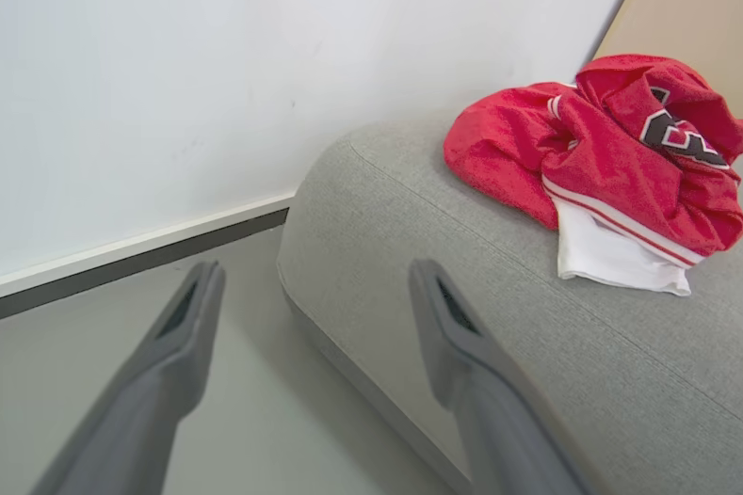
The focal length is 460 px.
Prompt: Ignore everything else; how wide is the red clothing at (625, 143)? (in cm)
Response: 14.9 cm.

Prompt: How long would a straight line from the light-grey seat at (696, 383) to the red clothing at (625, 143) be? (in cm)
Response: 19.9 cm.

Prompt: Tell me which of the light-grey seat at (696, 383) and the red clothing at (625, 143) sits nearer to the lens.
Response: The light-grey seat.

